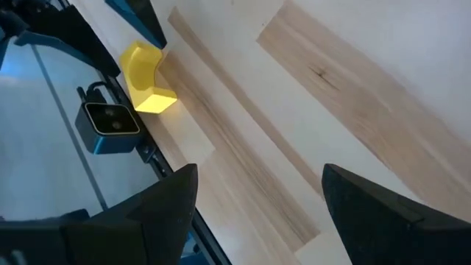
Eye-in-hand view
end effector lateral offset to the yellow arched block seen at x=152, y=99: 8.9 centimetres to the left
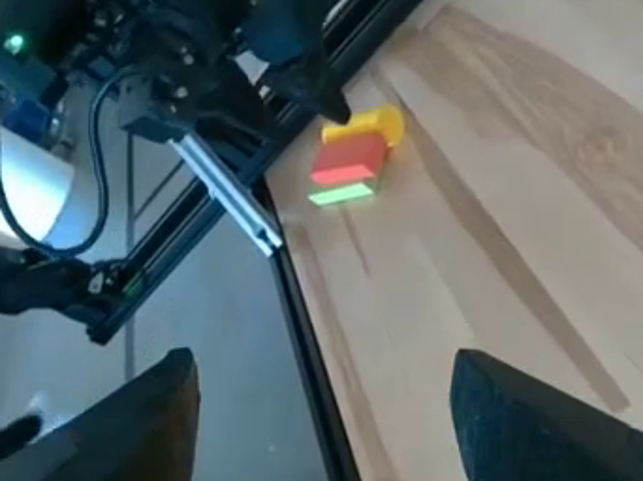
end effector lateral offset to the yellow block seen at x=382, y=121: 7.0 centimetres to the right
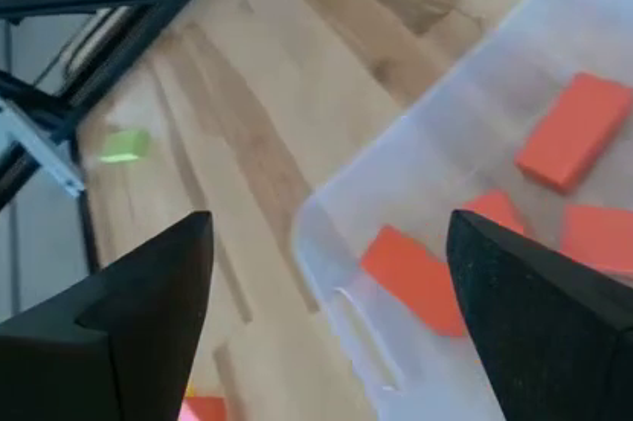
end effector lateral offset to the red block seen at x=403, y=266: 5.4 centimetres to the right
